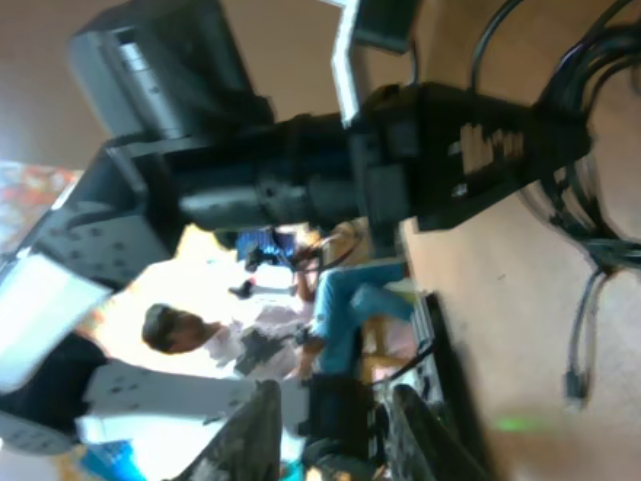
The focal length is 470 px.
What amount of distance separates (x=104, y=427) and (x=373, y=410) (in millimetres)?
239

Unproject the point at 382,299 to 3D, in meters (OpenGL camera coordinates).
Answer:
(0.237, -0.223, -1.796)

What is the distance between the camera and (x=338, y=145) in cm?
22.9

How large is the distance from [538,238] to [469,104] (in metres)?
0.206

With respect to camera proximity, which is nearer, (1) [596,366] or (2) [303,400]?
(1) [596,366]

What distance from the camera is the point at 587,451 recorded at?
0.290m

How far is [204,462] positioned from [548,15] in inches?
17.69

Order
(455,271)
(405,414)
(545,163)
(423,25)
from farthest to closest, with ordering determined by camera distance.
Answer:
1. (423,25)
2. (455,271)
3. (545,163)
4. (405,414)

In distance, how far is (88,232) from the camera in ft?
0.823

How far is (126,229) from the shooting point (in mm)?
246

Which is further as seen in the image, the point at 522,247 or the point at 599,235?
the point at 522,247

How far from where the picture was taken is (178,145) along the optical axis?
0.750 ft

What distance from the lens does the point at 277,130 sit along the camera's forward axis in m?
0.246

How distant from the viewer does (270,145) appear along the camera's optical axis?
0.790 feet

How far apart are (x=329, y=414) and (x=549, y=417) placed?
19.0cm

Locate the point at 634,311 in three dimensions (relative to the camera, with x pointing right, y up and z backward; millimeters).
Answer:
(178, -40, -260)

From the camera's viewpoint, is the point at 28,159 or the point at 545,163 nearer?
the point at 545,163

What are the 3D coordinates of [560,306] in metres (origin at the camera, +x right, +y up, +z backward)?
(0.174, -0.048, -0.335)

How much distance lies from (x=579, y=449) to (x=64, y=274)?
0.335 meters

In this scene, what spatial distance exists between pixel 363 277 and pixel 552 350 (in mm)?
1520

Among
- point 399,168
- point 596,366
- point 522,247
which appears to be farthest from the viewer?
point 522,247

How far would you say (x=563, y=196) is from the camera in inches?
9.44

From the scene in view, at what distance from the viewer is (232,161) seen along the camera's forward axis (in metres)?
0.245
